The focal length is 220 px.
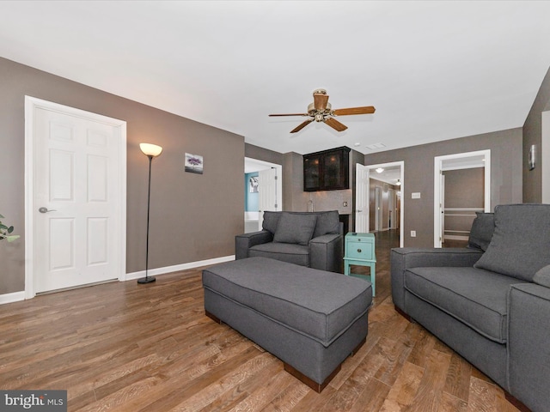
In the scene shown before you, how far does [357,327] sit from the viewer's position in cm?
140

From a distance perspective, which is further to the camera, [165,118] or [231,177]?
[231,177]

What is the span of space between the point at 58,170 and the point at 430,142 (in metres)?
6.23

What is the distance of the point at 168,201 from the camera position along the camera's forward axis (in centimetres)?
329

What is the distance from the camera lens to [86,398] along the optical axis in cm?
108

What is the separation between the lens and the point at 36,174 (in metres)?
2.33

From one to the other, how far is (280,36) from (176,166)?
231 centimetres

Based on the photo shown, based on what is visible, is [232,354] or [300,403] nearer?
[300,403]

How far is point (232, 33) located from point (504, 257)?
269 cm

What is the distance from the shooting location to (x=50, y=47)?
2.03 m

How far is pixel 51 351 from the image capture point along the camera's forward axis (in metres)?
1.45

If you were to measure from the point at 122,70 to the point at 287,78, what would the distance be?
1.77m

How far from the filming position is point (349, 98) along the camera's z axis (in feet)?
9.40

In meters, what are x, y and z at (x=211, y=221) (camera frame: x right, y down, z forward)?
(-1.09, 0.27, 3.80)

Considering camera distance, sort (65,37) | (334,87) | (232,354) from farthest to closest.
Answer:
(334,87)
(65,37)
(232,354)

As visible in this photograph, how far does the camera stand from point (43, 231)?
2.38 m

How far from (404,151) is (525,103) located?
84.9 inches

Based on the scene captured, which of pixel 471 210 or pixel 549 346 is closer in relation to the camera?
pixel 549 346

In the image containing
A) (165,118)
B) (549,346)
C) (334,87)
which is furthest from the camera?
(165,118)

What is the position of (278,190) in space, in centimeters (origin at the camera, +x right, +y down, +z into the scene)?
(7, -37, 549)

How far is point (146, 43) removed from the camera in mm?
1972

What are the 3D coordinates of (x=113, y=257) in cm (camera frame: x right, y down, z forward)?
(-209, 67, 285)

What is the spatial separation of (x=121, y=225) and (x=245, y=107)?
229cm
